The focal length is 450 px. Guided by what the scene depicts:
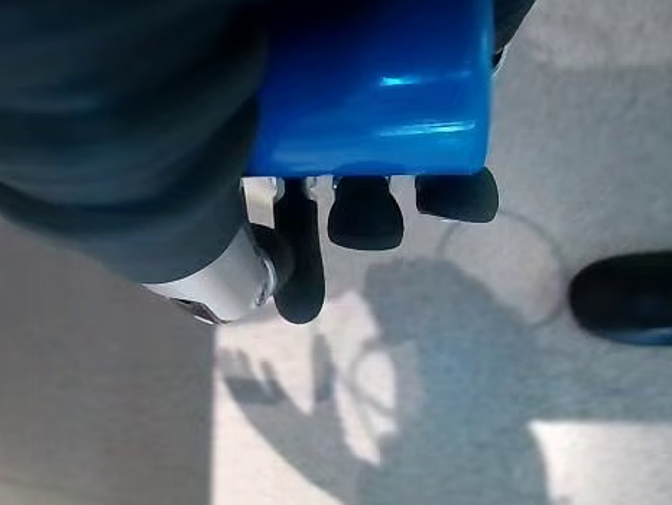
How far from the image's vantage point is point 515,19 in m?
0.106

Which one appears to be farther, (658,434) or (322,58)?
(658,434)

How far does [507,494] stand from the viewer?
393mm

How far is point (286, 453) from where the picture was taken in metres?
0.435

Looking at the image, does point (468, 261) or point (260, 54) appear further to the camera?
point (468, 261)

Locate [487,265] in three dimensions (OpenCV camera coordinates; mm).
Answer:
(133, 12, 410)

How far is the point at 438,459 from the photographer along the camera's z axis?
1.341 ft

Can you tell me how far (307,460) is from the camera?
16.97 inches

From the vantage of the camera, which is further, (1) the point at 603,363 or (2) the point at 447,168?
(1) the point at 603,363

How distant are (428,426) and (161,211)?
40.3 centimetres

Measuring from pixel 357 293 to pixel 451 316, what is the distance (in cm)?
8.6

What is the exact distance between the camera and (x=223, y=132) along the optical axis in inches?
2.43

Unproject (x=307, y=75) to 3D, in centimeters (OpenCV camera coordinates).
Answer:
(-0.5, -3.2, 8.4)

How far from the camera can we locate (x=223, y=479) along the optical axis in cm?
44.7

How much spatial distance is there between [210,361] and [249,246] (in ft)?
1.285

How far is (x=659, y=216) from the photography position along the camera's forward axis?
1.285ft

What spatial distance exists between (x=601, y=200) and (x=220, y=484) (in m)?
0.439
